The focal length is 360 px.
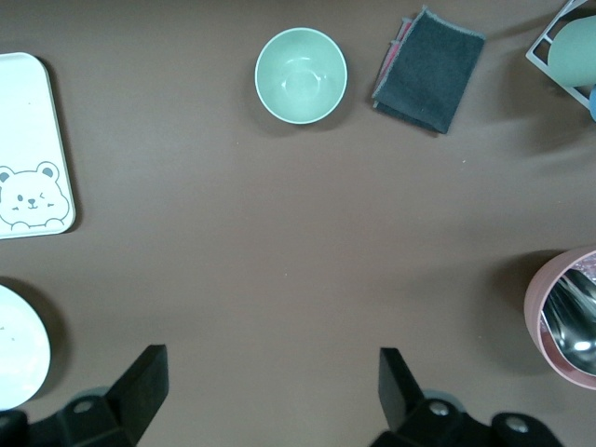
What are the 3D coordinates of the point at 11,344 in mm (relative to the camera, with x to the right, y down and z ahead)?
(-471, 194, 583)

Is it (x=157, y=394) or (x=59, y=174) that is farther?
(x=59, y=174)

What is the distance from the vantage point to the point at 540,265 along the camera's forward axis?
1.801 feet

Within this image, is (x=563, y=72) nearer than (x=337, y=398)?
Yes

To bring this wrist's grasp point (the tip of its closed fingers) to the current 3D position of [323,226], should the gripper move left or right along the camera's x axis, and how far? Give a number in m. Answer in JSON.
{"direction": "right", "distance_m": 0.046}

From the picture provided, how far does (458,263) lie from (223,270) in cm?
36.6

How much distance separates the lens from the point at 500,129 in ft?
1.715

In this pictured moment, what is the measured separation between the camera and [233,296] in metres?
0.573

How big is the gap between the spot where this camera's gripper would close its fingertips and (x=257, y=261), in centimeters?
40.3

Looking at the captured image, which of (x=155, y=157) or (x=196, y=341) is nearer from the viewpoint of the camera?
(x=155, y=157)

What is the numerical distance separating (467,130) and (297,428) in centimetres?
54.7

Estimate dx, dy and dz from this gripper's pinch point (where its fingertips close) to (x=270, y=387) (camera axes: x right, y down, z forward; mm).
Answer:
(-39, 209, 430)

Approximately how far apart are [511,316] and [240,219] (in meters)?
0.450

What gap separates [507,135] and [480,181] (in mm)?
75

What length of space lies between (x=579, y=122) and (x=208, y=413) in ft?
2.413

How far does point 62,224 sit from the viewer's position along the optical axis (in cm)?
56.1

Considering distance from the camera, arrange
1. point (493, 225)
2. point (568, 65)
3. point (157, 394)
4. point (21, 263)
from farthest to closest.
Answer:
point (21, 263) > point (493, 225) > point (568, 65) > point (157, 394)

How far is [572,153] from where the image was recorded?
1.719ft

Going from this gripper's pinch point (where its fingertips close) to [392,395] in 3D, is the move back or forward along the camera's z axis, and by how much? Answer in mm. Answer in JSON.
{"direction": "back", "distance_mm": 38}

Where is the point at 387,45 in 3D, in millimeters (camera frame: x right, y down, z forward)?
(125, -257, 512)

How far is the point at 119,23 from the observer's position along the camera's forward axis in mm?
520

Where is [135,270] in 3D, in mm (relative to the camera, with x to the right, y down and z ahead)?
(-263, 73, 573)

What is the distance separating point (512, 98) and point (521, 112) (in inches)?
0.94

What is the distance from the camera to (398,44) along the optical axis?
50.4cm

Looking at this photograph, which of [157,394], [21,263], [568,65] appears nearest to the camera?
[157,394]

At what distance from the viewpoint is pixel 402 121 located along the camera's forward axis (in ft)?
1.726

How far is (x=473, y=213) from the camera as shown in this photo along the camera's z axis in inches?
21.31
